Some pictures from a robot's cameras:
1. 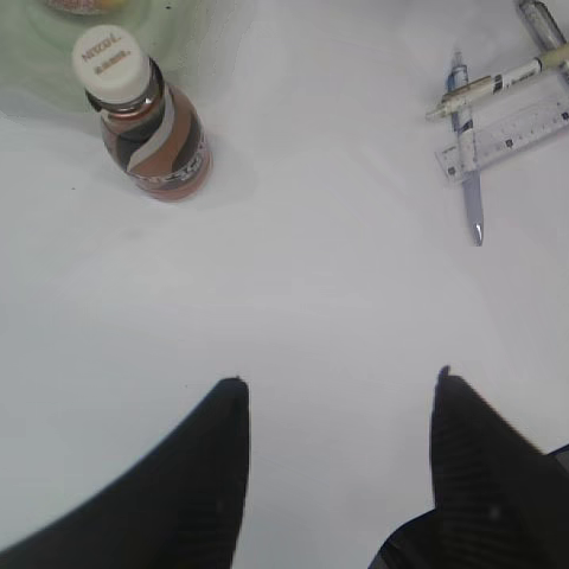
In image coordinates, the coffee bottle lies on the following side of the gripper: left.
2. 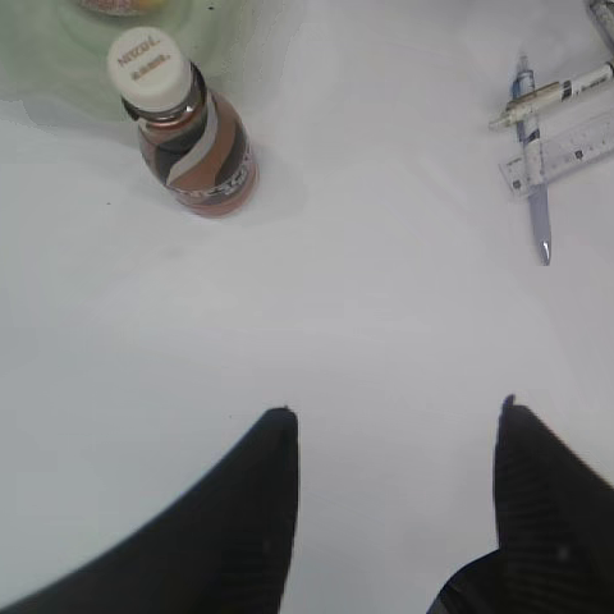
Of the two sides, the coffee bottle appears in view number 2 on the left.
